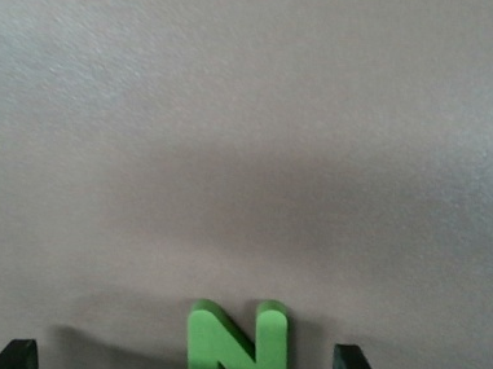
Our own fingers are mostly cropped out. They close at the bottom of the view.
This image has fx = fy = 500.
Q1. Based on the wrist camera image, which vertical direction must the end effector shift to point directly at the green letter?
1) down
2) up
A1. 2

